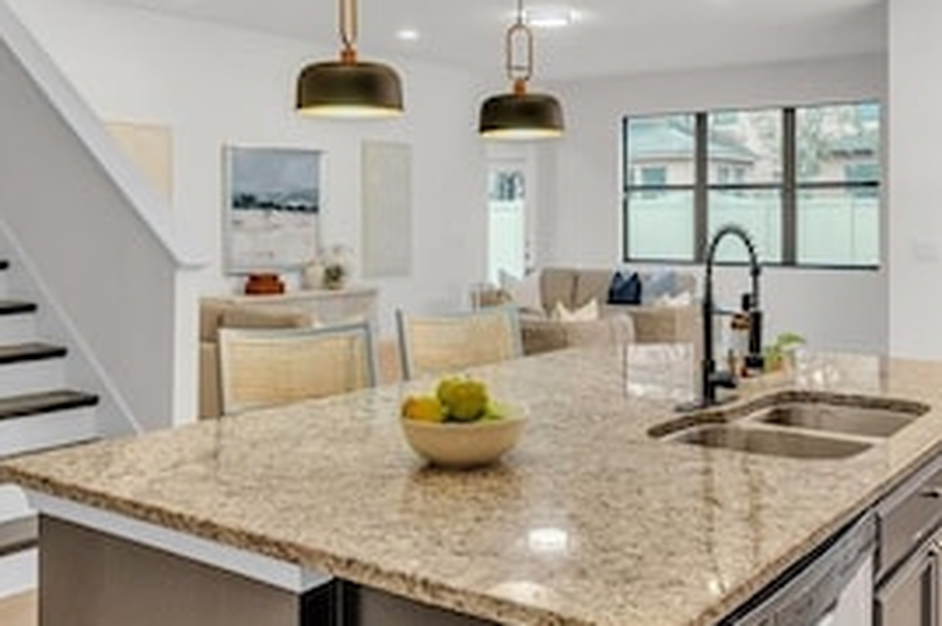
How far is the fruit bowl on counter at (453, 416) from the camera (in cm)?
200.0
